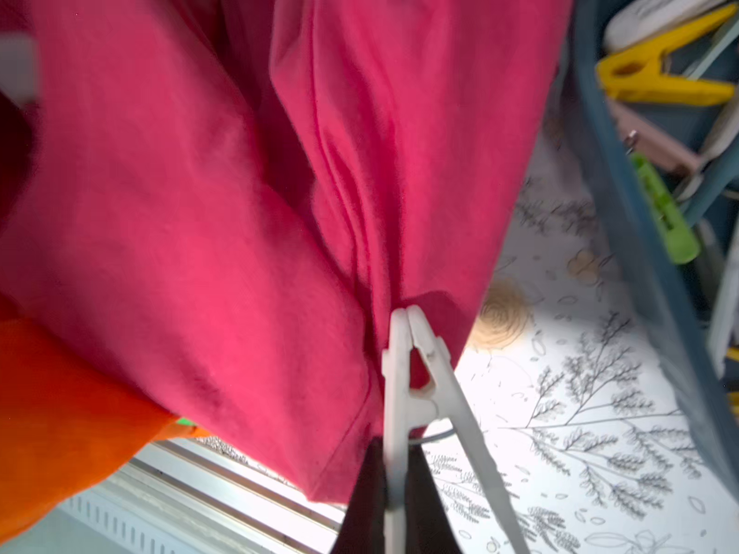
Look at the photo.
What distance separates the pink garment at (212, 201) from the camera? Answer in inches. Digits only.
5
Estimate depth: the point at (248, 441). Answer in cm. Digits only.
13
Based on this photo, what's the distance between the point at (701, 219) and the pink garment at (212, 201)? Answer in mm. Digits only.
198
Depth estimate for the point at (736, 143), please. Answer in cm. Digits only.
11
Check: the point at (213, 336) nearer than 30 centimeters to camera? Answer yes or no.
yes
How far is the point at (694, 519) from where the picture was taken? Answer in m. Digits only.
0.15
